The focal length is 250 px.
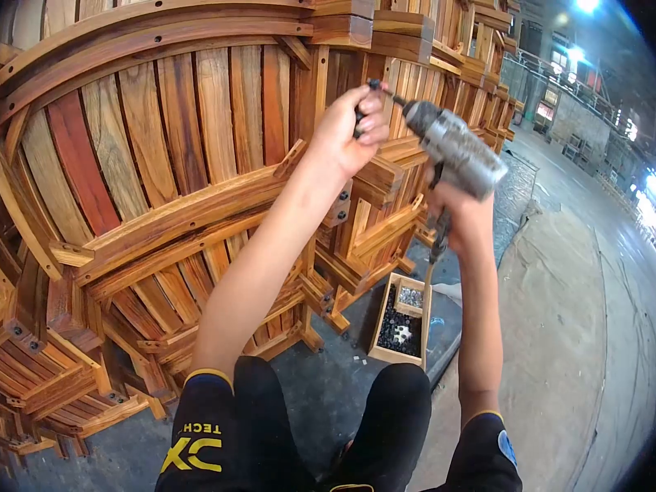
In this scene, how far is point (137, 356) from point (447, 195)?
608mm

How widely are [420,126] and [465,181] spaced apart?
0.072 meters

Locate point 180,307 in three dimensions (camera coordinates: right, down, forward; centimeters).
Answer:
(-30.8, 13.0, 45.1)

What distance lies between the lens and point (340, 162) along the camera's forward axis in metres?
0.246

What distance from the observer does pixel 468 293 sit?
0.939 ft

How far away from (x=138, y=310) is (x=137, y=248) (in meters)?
0.201

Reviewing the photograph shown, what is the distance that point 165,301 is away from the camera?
1.373 ft

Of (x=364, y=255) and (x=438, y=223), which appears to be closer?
(x=438, y=223)

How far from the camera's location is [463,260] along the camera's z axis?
27.3 centimetres

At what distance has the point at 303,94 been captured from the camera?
35.3 cm

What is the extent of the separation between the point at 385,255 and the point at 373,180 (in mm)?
631

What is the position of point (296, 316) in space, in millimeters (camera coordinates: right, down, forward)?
(-103, 234, 811)

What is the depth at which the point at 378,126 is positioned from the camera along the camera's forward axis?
253 millimetres

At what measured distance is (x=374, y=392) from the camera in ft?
1.368

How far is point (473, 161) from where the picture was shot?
19.9 centimetres

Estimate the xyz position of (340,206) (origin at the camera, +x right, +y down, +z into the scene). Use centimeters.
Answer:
(2.2, -6.8, 43.0)

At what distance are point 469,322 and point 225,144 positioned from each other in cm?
43.4

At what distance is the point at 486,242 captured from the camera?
9.44 inches

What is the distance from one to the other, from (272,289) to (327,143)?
0.553 feet
